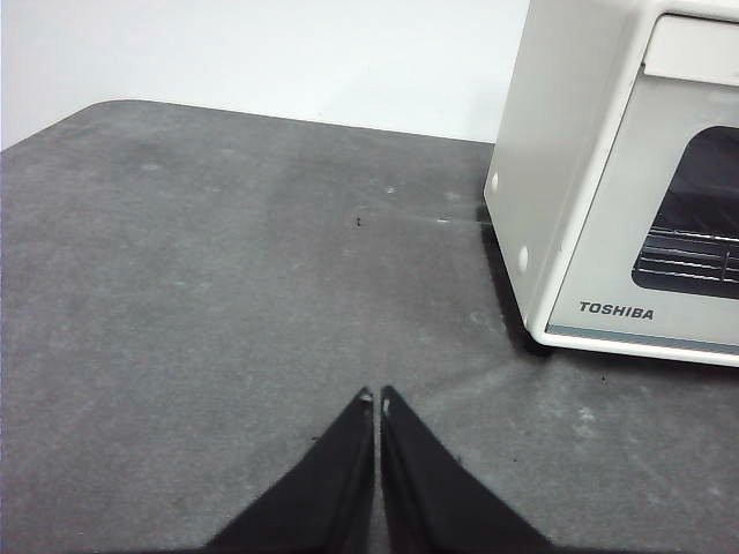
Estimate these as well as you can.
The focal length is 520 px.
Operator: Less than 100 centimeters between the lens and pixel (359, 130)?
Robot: yep
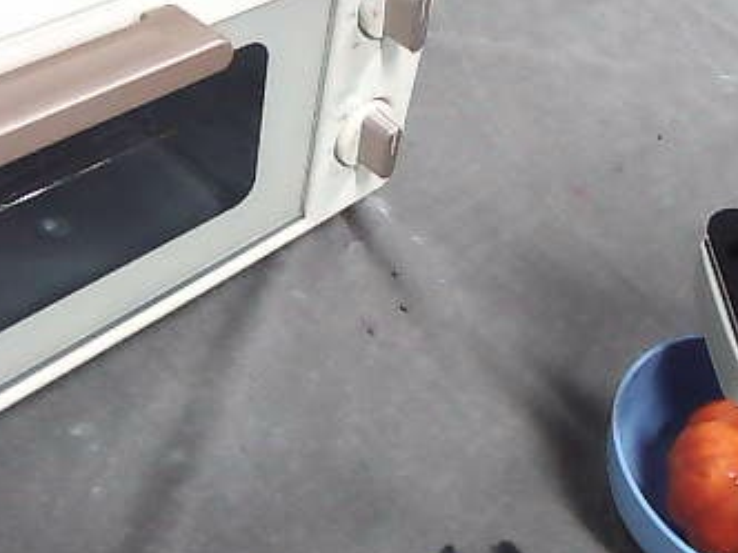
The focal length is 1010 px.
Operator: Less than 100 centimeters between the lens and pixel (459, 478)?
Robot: yep
